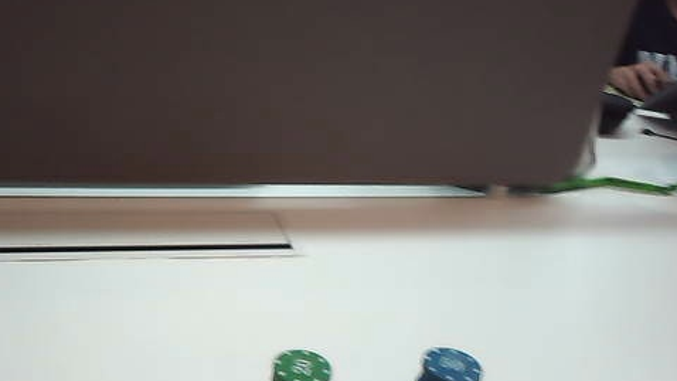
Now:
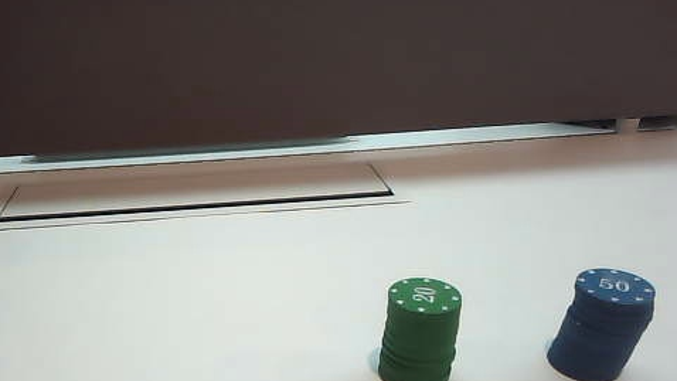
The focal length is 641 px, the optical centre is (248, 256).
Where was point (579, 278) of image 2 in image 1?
[426, 355]
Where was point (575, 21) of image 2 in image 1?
[457, 102]
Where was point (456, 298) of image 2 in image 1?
[327, 371]
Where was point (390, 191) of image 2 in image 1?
[290, 244]
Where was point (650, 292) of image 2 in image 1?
[478, 372]
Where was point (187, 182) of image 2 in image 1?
[104, 220]
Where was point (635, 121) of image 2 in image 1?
[504, 187]
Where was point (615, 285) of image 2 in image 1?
[452, 365]
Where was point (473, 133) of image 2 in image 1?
[367, 188]
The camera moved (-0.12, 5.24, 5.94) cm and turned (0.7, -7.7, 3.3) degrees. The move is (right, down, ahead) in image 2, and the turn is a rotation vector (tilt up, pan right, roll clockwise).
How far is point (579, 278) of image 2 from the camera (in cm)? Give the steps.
Same point in image 1: (426, 355)
Lens distortion: small
Corrected for the turn = (426, 355) rotated by (-0.7, 7.7, -3.3) degrees = (529, 355)
Parallax in y = 355 - 278 = 77 px
Pixels from centre = 355 - 256 = 99 px
Depth = (focal length · move down - pixels from centre · move ahead) / parallax = (641 · 5.24 - 99 · 5.94) / 77 = (3358.84 - 588.06) / 77 = 2770.78 / 77 = 36.0 cm
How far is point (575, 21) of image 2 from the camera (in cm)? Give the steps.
Same point in image 1: (457, 102)
Lens distortion: small
Corrected for the turn = (457, 102) rotated by (-0.7, 7.7, -3.3) degrees = (547, 87)
Parallax in y = 87 - 21 = 66 px
Pixels from centre = 87 - 256 = -169 px
Depth = (focal length · move down - pixels from centre · move ahead) / parallax = (641 · 5.24 - (-169) · 5.94) / 66 = (3358.84 - (-1003.86)) / 66 = 4362.7 / 66 = 66.1 cm
